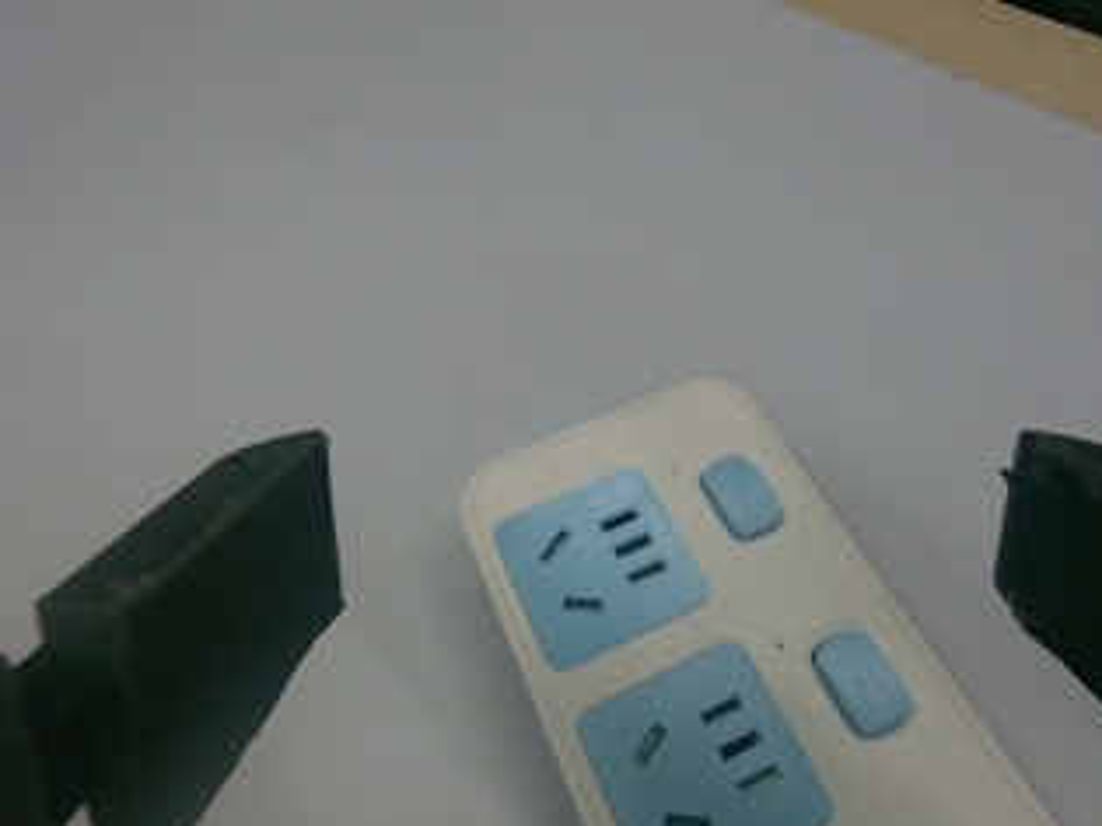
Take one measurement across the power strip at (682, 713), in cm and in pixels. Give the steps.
True span ≈ 6.9 cm
Edge pixels: (572, 792), (875, 578)
Span in pixels = sqrt((875 - 572)^2 + (792 - 578)^2) = 371 px
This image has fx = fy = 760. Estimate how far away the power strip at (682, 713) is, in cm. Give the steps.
Distance = focal length * true span / span in pixels = 760 * 6.9 / 371 = 14.1 cm
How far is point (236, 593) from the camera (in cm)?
7.5
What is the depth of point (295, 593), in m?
0.085
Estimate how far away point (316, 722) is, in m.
0.165
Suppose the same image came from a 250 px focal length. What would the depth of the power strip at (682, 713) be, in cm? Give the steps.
Distance = focal length * true span / span in pixels = 250 * 6.9 / 371 = 4.6 cm
